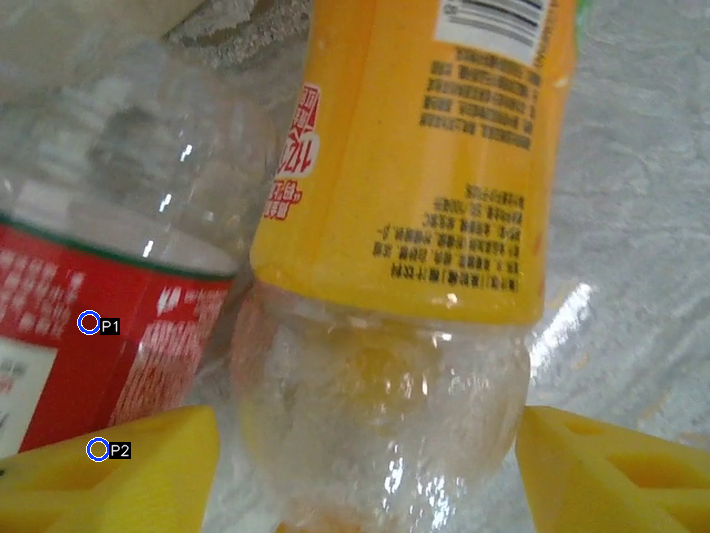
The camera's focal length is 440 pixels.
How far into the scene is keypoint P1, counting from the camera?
The camera is 7.1 centimeters from keypoint P1.

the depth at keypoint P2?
Close to 7.1 centimeters.

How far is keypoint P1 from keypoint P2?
Estimated: 2.1 centimeters.

